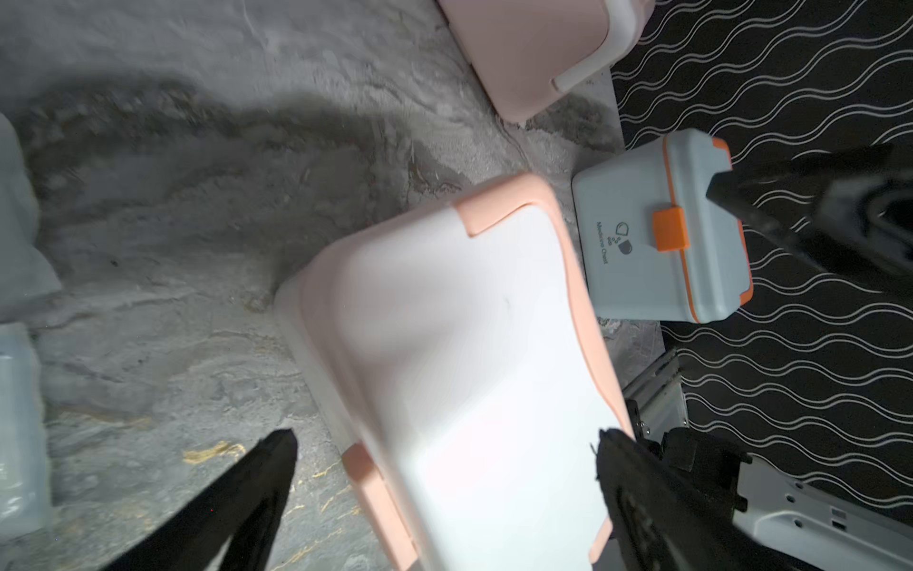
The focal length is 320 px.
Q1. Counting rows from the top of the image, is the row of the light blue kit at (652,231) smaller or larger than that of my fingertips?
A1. Smaller.

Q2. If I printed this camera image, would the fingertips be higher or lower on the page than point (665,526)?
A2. Higher.

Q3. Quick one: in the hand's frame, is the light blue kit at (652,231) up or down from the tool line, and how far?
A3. 50 millimeters down.

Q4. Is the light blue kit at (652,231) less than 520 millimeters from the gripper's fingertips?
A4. Yep.

